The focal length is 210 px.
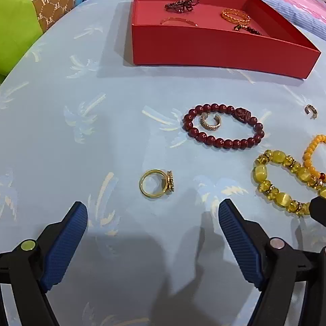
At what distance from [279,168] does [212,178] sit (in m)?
0.064

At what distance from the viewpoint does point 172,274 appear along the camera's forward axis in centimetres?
11.8

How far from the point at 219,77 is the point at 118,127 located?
12.5cm

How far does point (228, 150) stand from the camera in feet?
0.539

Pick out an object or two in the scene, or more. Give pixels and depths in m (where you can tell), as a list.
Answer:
- small hoop earring (310,111)
- orange bead bracelet (325,158)
- dark red bead bracelet (224,126)
- chunky yellow bracelet (287,184)
- red tray (218,54): 0.194 m
- gold ring (156,184)

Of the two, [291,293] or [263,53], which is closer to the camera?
[291,293]

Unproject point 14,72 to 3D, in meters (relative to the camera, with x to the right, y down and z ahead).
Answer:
(-0.186, -0.111, 0.192)

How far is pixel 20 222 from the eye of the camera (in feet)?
0.398

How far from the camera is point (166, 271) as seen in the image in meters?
0.119

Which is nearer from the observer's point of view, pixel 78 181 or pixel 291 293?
pixel 291 293

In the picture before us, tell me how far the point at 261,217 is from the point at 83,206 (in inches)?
4.85

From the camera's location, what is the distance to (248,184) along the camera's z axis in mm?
151

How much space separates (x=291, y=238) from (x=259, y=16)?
1.243 ft

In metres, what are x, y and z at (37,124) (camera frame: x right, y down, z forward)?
(-0.113, -0.033, 0.160)

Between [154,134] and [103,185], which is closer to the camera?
[103,185]

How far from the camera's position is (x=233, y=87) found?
0.200 meters

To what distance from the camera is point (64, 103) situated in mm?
173

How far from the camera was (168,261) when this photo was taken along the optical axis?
4.82 inches
